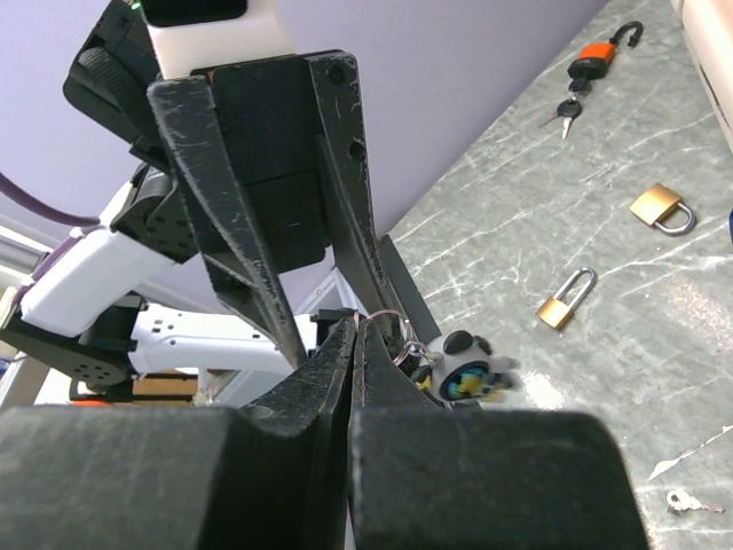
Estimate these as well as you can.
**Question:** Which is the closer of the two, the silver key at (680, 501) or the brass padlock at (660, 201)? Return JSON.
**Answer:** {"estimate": "silver key"}

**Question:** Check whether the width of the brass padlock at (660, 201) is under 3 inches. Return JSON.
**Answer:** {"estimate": true}

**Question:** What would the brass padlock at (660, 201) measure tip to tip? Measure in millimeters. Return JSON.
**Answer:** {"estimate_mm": 58}

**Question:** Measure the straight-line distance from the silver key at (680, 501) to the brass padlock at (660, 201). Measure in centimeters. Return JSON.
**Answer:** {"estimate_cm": 27.1}

